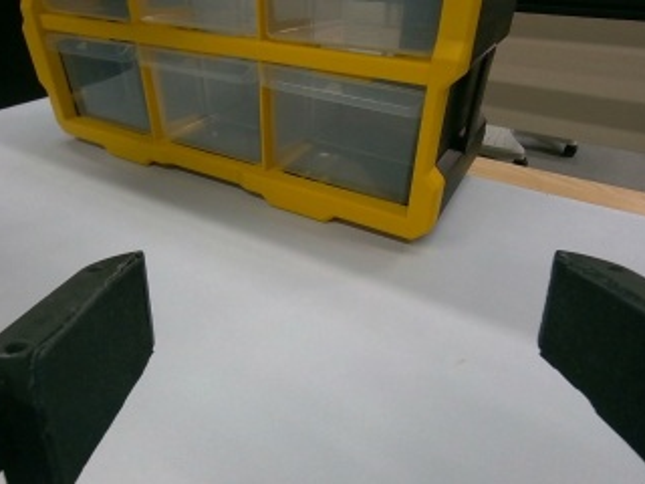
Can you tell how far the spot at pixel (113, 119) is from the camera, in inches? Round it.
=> 16 inches from the camera.
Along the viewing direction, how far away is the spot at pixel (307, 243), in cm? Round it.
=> Its depth is about 30 centimeters.
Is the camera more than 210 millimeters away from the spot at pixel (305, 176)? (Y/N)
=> Y
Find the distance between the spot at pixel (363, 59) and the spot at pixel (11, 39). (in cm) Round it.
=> Close to 152 centimeters.
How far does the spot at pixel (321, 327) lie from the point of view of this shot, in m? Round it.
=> That's 0.24 meters.
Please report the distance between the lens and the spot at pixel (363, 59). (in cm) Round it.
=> The depth is 26 centimeters.
